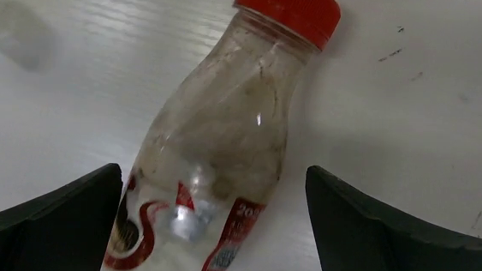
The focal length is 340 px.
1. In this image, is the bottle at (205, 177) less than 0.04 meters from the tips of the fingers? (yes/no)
yes
